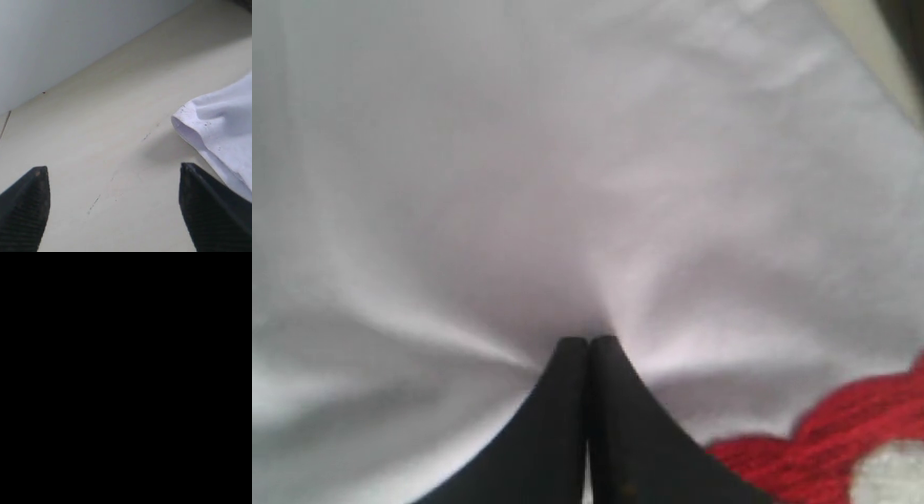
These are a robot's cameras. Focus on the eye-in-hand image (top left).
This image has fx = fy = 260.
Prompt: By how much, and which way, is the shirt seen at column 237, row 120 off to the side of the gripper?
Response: right by 0.151m

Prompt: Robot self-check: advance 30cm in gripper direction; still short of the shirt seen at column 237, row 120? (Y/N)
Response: N

